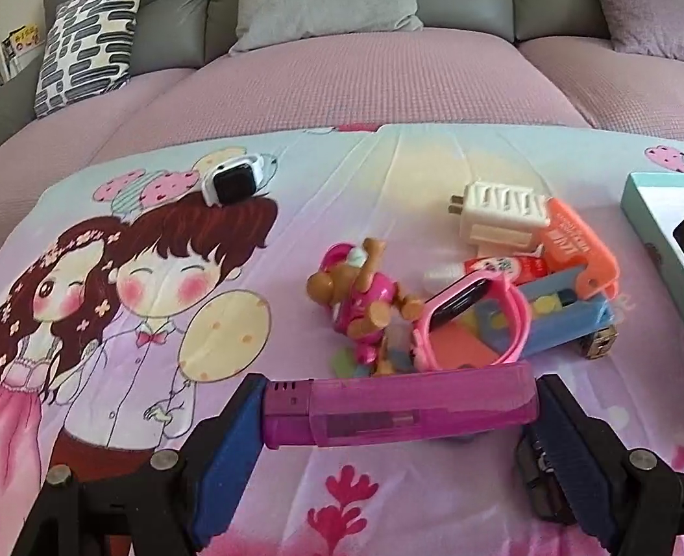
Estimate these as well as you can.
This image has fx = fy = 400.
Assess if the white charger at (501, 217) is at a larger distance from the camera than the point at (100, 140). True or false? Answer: False.
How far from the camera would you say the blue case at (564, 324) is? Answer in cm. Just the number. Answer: 17.2
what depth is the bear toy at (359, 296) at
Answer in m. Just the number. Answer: 0.188
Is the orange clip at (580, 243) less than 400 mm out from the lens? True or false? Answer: True.
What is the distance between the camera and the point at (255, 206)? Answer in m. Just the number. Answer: 0.314
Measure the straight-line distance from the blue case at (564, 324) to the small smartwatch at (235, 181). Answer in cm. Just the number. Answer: 26.5
